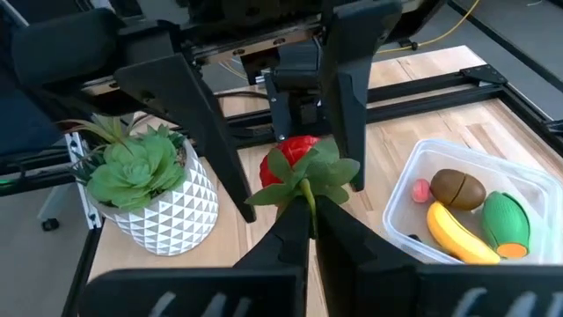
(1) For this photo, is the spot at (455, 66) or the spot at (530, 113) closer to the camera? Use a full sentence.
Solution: Comparing how far the spot at (455, 66) and the spot at (530, 113) are from the camera, the nearer is the spot at (530, 113).
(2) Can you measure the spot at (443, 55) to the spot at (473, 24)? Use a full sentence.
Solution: The straight-line distance between the spot at (443, 55) and the spot at (473, 24) is 213.1 cm.
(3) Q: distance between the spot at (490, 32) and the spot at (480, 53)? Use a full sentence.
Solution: The straight-line distance between the spot at (490, 32) and the spot at (480, 53) is 32.3 cm.
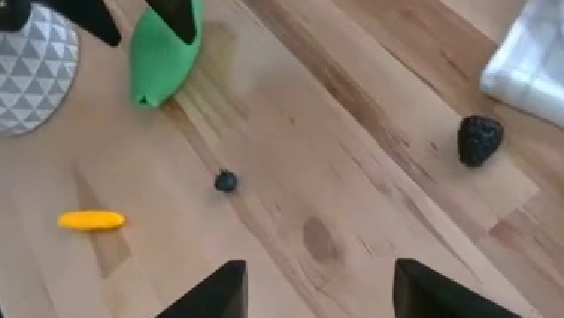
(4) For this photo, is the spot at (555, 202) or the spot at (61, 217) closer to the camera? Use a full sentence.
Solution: Comparing how far the spot at (555, 202) and the spot at (61, 217) are from the camera, the nearer is the spot at (555, 202).
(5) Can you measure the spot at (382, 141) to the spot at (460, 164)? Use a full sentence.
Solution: The straight-line distance between the spot at (382, 141) and the spot at (460, 164) is 4.7 cm.
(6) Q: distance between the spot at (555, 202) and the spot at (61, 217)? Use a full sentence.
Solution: The straight-line distance between the spot at (555, 202) and the spot at (61, 217) is 33.5 cm.
